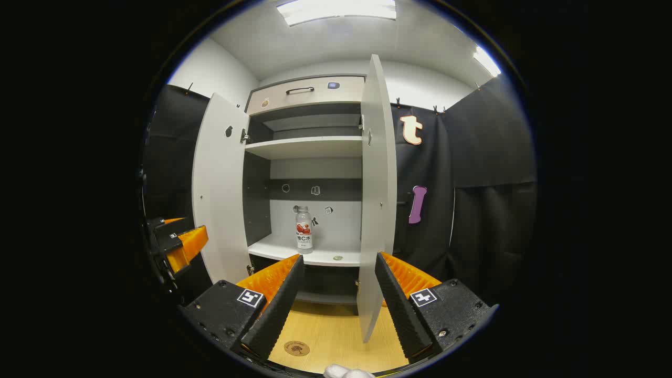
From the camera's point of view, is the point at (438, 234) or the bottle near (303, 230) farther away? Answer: point at (438, 234)
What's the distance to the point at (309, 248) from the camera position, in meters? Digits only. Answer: 0.599
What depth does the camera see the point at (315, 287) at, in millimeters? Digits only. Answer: 633
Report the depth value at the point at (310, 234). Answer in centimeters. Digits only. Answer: 60.6
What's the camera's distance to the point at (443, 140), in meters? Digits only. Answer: 1.033
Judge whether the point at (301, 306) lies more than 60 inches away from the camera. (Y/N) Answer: N
